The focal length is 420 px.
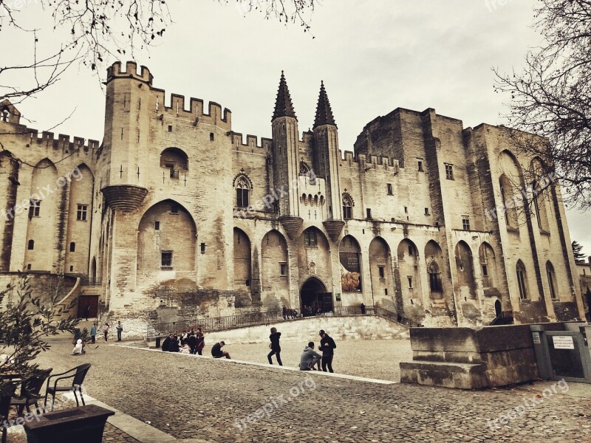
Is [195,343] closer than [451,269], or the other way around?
[195,343]

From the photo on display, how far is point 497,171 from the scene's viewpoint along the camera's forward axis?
144 ft

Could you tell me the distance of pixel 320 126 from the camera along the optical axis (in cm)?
3609

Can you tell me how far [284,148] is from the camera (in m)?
33.3

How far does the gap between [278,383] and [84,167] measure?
29965mm

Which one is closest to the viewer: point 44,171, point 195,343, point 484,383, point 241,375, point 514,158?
point 484,383

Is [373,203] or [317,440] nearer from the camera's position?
[317,440]

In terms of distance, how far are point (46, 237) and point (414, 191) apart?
32.3 metres

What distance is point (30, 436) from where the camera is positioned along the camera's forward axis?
149 inches

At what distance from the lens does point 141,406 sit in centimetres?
713

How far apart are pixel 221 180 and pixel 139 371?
19.8 meters

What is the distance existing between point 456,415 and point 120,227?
23408 mm

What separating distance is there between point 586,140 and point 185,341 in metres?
15.7

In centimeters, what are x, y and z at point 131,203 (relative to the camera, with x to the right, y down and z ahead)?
(-1009, -111, 2588)

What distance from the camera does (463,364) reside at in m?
7.94

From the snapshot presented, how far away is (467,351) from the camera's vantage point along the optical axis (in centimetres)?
801

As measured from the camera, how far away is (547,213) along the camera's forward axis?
49250 mm

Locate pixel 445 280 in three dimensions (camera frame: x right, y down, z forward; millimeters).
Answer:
(13933, 5443, 39062)

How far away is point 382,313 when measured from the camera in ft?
114

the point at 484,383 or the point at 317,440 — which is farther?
the point at 484,383

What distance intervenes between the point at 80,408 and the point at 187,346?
13.2 metres

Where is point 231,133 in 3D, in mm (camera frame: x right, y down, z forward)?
(-4809, -6644, 31719)

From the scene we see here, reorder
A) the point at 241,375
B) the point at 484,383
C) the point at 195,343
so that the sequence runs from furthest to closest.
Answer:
the point at 195,343 > the point at 241,375 > the point at 484,383
